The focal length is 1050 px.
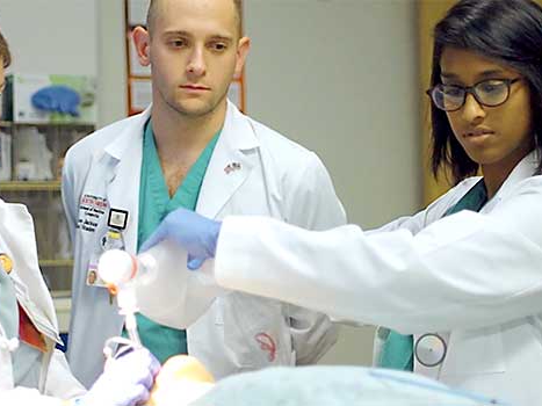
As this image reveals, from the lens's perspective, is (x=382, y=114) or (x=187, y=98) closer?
(x=187, y=98)

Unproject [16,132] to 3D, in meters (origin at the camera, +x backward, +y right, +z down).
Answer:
(-3.70, -0.90, -0.25)

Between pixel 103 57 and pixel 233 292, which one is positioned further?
pixel 103 57

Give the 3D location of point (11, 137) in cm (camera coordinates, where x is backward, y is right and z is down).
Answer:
(-367, -92, -23)

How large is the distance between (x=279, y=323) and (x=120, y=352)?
0.78 meters

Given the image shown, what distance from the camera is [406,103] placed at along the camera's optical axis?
443 cm

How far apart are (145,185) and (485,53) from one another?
2.99ft

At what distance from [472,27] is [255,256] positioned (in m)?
0.57

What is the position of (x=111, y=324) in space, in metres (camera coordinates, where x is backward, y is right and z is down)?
(-2.30, -0.35, 0.27)

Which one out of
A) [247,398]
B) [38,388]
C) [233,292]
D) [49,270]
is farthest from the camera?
[49,270]

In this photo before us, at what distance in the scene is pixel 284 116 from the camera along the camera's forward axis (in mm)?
4211

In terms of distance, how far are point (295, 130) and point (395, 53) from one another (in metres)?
0.56

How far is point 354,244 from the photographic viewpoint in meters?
1.49

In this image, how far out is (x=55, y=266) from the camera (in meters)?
3.76

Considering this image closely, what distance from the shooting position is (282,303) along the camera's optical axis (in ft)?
7.52

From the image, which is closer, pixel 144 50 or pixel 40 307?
pixel 40 307

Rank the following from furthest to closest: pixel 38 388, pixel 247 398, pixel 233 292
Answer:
pixel 233 292
pixel 38 388
pixel 247 398

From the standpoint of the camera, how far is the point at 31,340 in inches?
66.8

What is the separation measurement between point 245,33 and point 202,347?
7.01ft

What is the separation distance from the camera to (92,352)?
232 cm

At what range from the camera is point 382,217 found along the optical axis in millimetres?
4422

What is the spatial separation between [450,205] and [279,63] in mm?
2259

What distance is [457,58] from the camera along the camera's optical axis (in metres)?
1.77
